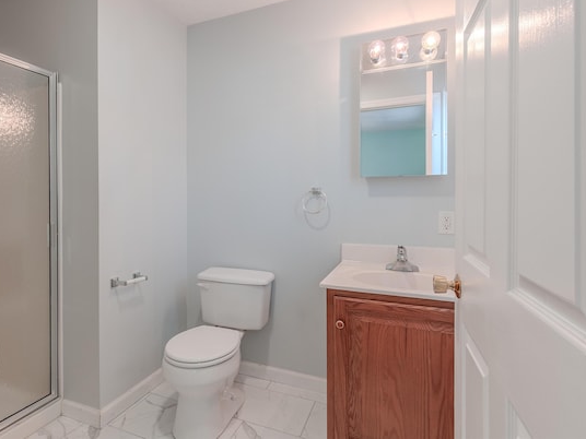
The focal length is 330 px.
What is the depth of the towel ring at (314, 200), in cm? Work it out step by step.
Edges: (314, 187), (314, 214)
Real size ~ 16.6 cm
Size in pixels = 214 - 187 = 27 px
Distance = focal length * real size / size in pixels = 330 * 16.6 / 27 = 202.9 cm
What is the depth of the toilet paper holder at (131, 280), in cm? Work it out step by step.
Edges: (110, 284), (147, 276)
Real size ~ 21.0 cm
Size in pixels = sqrt((147 - 110)**2 + (284 - 276)**2) = 38 px
Distance = focal length * real size / size in pixels = 330 * 21.0 / 38 = 182.4 cm
